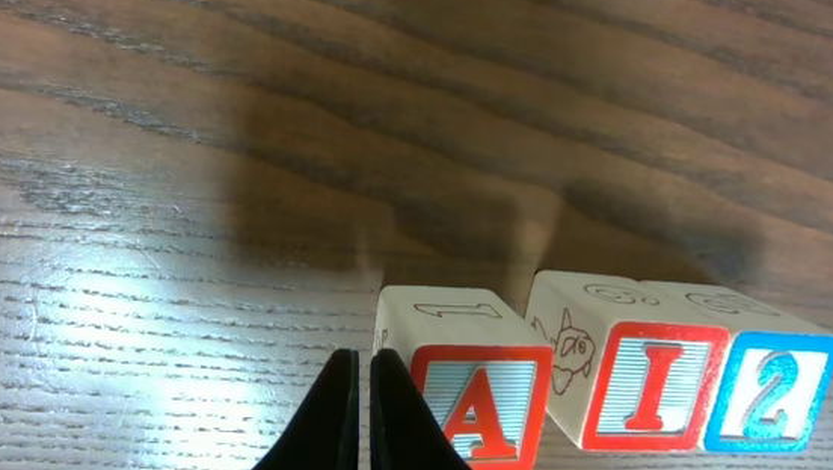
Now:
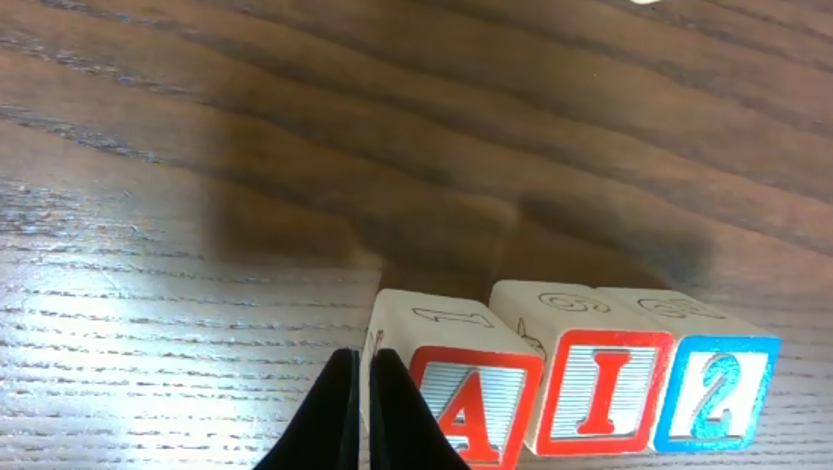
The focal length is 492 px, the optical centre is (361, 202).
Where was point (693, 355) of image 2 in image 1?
[748, 352]
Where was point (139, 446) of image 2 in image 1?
[176, 427]
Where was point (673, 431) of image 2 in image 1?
[725, 430]
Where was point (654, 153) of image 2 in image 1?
[705, 143]
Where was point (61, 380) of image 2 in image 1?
[101, 359]
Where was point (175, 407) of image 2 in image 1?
[213, 389]
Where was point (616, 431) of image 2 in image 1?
[664, 428]
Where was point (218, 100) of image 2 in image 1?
[263, 81]
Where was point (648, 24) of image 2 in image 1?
[703, 8]
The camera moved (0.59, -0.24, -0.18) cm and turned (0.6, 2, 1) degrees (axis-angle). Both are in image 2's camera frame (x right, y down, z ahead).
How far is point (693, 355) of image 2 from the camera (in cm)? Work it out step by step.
Same point in image 1: (748, 352)
Lens distortion: small
With the camera's turn undone = (748, 352) rotated by (-0.6, -2, -1) degrees = (725, 347)
Shift in x = 725 - 693 = 32 px
Pixels from centre = 725 - 361 = 364 px
Depth = (focal length · move right - pixels from centre · move ahead) / shift = (492 · 0.59 - 364 · (-0.18)) / 32 = (290.28 - (-65.52)) / 32 = 355.8 / 32 = 11.1 cm
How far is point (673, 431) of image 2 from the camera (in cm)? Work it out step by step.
Same point in image 1: (725, 430)
Lens distortion: small
With the camera's turn undone = (725, 430) rotated by (-0.6, -2, -1) degrees = (705, 424)
Shift in x = 705 - 673 = 32 px
Pixels from centre = 705 - 361 = 344 px
Depth = (focal length · move right - pixels from centre · move ahead) / shift = (492 · 0.59 - 344 · (-0.18)) / 32 = (290.28 - (-61.92)) / 32 = 352.2 / 32 = 11.0 cm
